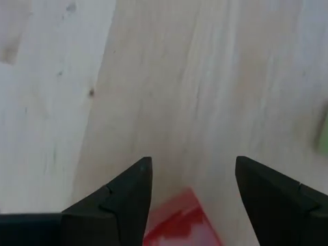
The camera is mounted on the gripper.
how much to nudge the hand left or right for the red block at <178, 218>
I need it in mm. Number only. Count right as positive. -7
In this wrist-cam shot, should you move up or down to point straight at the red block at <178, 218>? down
